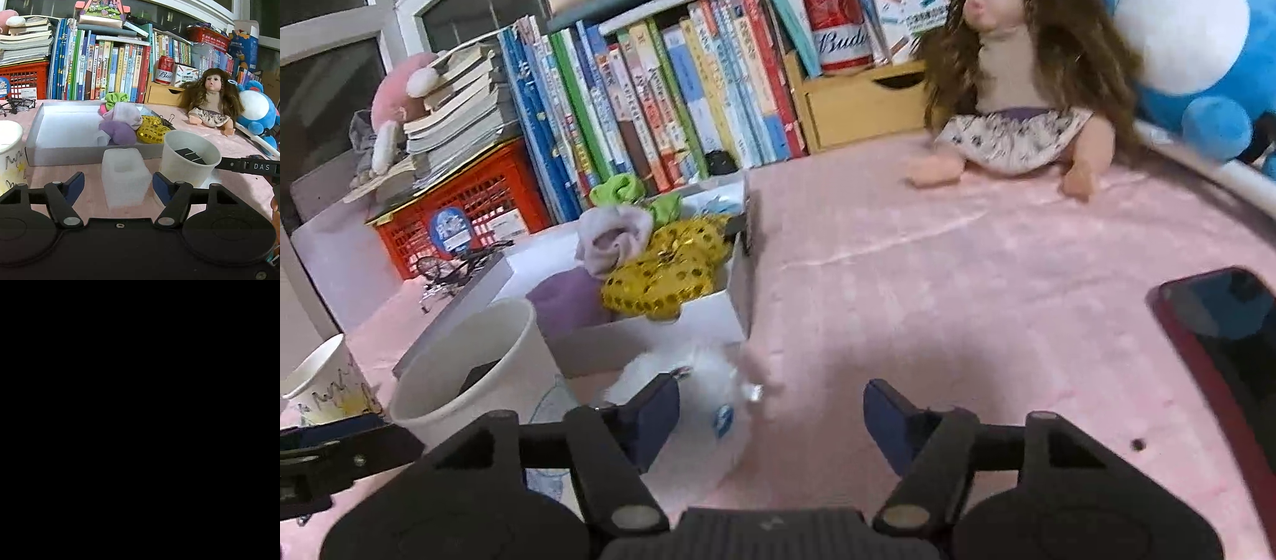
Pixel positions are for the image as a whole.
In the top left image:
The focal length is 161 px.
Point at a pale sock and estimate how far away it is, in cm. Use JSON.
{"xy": [124, 114], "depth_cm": 33.2}
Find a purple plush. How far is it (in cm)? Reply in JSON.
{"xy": [118, 133], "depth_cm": 29.4}
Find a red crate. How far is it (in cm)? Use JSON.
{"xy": [6, 83], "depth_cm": 43.3}
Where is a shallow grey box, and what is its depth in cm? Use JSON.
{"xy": [65, 154], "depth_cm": 23.1}
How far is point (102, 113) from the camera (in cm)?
41.7
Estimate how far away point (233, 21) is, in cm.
60.9
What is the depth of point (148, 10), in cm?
64.2
